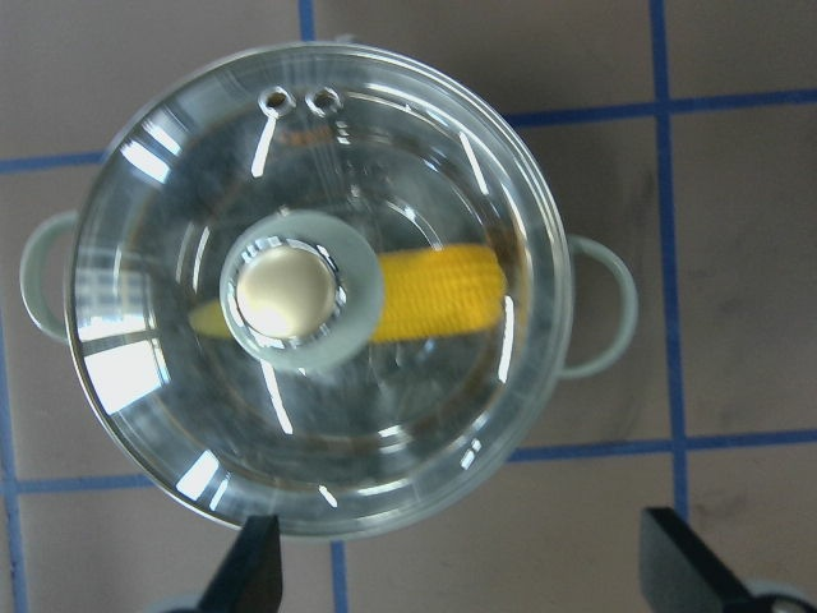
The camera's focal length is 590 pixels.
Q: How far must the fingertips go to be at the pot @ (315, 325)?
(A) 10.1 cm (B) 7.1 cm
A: A
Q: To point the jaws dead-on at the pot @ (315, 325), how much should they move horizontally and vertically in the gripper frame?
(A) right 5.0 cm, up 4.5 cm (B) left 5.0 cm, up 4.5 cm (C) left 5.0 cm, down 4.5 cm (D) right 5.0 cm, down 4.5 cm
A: B
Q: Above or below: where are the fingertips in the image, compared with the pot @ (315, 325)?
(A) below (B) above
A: A
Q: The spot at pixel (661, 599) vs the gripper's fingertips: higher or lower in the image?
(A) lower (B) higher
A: A
